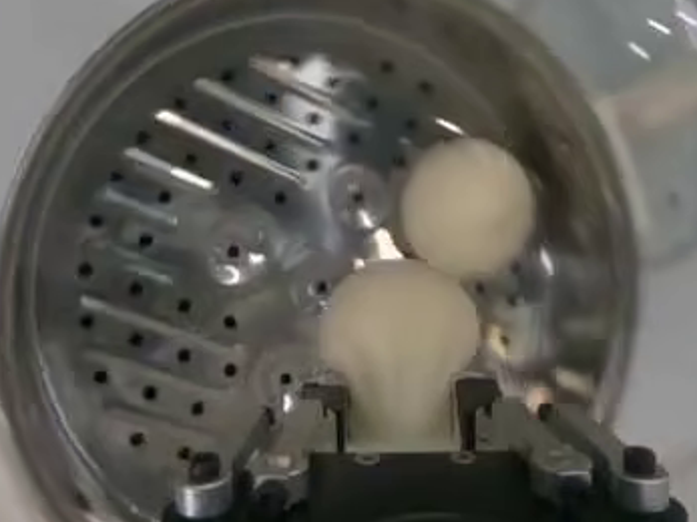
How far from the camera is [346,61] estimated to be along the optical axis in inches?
13.81

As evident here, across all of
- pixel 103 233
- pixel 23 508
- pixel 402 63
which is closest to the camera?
pixel 23 508

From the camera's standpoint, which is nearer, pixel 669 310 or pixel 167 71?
pixel 167 71

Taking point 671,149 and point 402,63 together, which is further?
point 671,149

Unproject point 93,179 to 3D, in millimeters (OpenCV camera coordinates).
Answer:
(-118, -38, 312)

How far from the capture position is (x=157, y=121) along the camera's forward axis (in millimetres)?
321

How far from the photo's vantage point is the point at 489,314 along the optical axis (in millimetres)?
388

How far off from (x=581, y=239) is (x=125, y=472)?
10.27 inches

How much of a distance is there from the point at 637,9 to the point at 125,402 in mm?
536

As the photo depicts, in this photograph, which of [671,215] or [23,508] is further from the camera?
[671,215]

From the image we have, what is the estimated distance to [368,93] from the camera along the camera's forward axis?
1.171ft

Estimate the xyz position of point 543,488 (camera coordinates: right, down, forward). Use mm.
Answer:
(44, 51, 151)

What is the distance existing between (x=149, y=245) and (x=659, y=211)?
1.496 ft

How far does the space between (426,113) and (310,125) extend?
0.222ft

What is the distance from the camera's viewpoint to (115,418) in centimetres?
32.6

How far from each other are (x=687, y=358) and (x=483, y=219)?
1.237 feet

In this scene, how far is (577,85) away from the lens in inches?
12.53

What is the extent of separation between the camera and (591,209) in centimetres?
34.5

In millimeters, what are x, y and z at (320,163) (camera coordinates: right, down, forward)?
(-15, -52, 351)

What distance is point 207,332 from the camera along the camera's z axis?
0.337m

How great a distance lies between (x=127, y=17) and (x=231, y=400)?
0.915 ft

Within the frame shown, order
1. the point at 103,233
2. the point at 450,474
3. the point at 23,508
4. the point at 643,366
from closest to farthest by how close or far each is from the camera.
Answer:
the point at 450,474
the point at 23,508
the point at 103,233
the point at 643,366

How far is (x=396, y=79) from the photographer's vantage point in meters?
0.361
